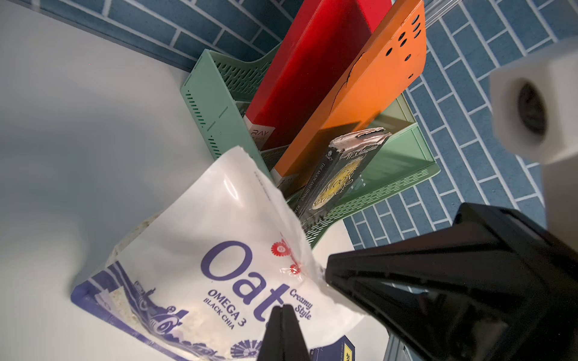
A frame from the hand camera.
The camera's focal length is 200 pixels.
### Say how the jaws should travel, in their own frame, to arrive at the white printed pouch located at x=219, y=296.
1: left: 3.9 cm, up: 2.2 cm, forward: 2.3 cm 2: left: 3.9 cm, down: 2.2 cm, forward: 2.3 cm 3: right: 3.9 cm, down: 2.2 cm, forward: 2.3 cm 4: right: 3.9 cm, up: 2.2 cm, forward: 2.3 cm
2

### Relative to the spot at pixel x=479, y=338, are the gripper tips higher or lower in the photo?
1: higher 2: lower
1

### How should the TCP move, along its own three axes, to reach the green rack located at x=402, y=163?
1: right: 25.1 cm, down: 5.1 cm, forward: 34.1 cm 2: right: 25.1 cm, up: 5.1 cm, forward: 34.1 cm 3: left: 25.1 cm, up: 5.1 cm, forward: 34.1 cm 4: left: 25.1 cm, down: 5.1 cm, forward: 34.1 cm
1

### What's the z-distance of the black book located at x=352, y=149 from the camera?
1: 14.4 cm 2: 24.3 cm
2

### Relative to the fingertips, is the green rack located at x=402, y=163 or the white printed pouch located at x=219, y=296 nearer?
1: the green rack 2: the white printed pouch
2

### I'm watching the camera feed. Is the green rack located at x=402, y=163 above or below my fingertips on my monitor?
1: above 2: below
1

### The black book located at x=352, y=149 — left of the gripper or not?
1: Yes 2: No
2

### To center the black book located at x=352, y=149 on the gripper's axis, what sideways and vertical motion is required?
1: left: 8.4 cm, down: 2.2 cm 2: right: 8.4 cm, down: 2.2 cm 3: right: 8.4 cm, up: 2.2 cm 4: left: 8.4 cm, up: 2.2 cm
3

